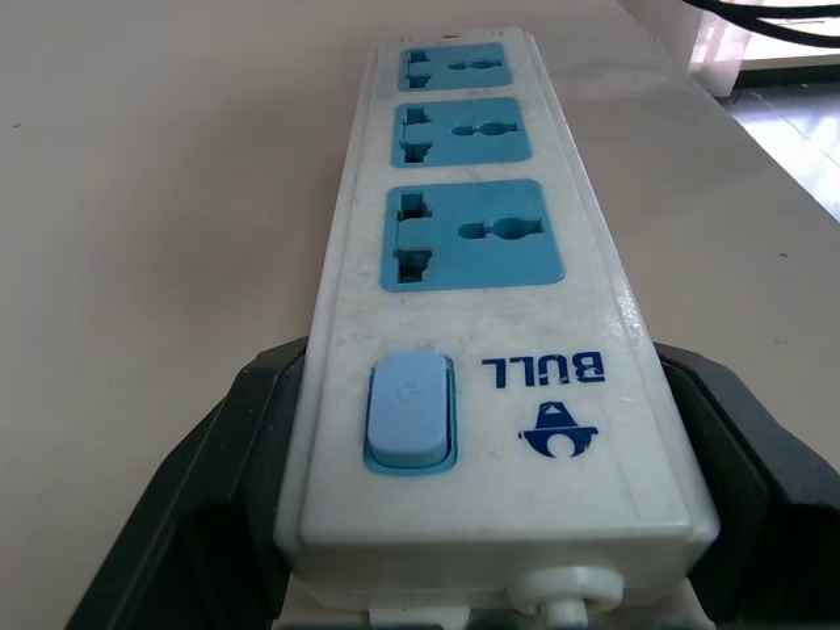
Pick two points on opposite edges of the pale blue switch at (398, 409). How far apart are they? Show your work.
Real size ~ 1.0 cm
Edge pixels: (369, 409), (448, 409)
Apparent size = 448 - 369 = 79 px
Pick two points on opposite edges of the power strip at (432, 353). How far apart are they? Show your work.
Real size ~ 5.7 cm
Edge pixels: (298, 405), (626, 280)
Apparent size = sqrt((626 - 298)**2 + (405 - 280)**2) = 351 px
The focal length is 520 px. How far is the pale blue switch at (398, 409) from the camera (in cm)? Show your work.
Distance = focal length * real size / apparent size = 520 * 1.0 / 79 = 6.6 cm
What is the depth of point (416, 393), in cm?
7.0
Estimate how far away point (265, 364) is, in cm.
8.1
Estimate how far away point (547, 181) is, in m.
0.11
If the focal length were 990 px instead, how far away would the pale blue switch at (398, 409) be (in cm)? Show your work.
Distance = focal length * real size / apparent size = 990 * 1.0 / 79 = 12.5 cm
